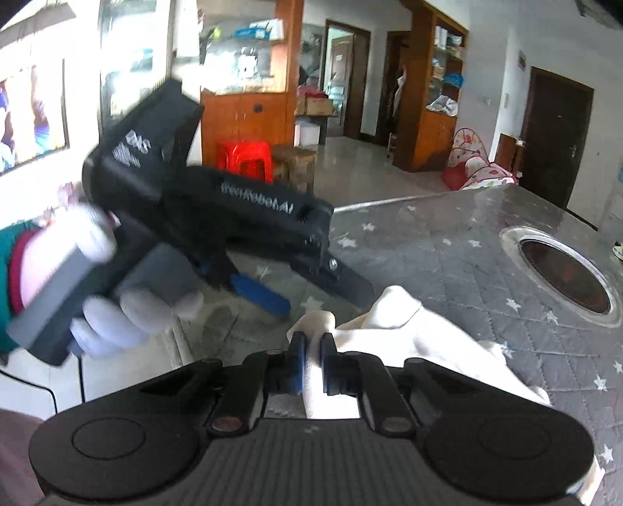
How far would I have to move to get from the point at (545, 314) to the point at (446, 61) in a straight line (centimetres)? 398.8cm
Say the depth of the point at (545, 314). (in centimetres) 29.3cm
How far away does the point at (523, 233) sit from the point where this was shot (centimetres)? 51.1cm
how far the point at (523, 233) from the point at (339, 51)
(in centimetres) 476.2cm
